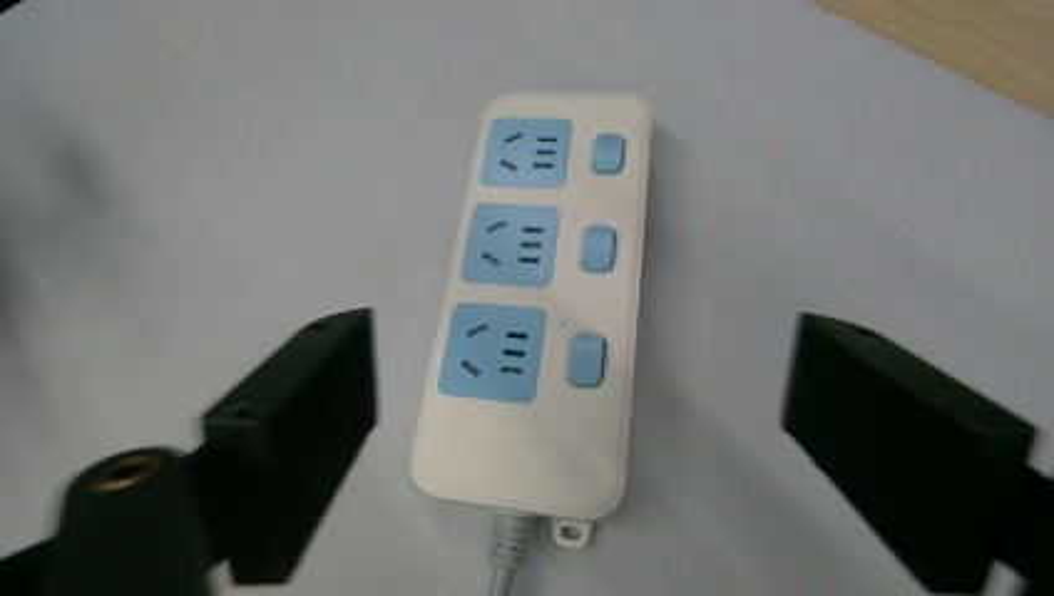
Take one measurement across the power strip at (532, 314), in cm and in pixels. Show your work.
Physical span ≈ 6.9 cm
Edge pixels: (442, 308), (636, 323)
Span in the image = √((636 - 442)² + (323 - 308)²) = 195 px
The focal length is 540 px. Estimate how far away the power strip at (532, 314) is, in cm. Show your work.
Distance from the camera = focal length · physical span / span in the image = 540 · 6.9 / 195 = 19.1 cm
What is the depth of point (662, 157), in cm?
24.3
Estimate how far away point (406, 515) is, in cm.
20.0
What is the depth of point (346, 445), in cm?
8.6
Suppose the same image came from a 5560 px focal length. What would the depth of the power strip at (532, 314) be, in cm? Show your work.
Distance from the camera = focal length · physical span / span in the image = 5560 · 6.9 / 195 = 196.7 cm
